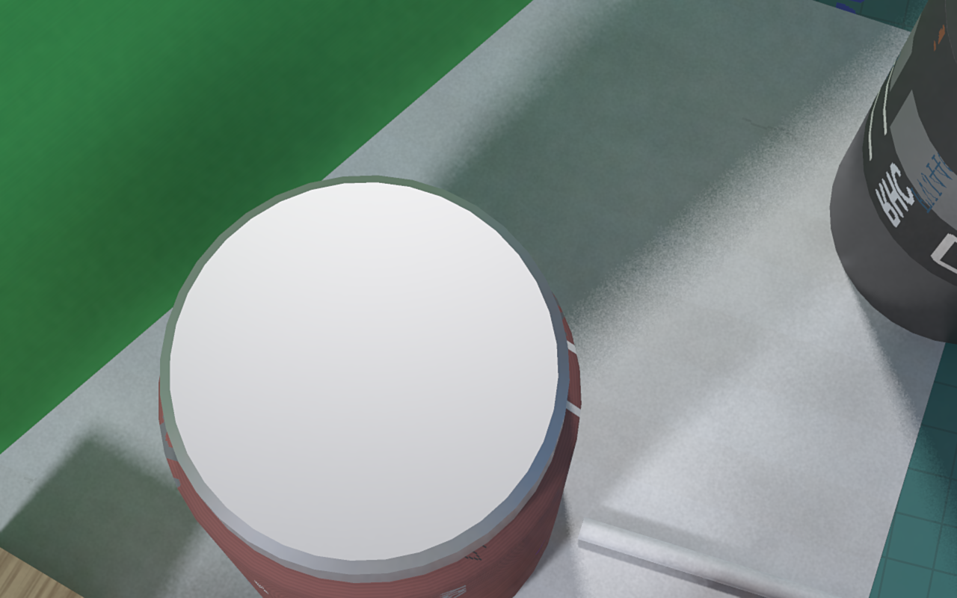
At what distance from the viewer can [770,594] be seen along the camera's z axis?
427 mm

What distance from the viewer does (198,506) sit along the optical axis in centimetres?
34.3

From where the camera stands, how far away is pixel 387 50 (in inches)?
16.55

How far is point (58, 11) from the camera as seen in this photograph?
11.79 inches

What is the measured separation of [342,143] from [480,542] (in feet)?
0.463

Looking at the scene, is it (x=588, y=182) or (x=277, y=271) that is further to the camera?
(x=588, y=182)

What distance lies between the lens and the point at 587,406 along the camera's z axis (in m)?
0.442

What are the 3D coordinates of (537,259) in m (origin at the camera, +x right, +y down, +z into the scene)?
(0.013, -0.009, 0.451)

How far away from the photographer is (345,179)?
0.341m

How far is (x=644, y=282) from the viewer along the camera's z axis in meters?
0.450

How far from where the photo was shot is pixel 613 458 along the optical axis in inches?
17.28

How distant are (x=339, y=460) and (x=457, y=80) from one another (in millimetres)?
157

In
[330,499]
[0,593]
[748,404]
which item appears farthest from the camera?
[748,404]

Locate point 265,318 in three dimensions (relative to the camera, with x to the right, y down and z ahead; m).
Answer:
(-0.036, 0.003, 0.333)

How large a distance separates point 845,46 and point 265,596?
18.8 centimetres

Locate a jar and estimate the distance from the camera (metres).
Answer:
[371, 395], 0.329 metres

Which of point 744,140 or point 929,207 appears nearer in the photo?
point 929,207
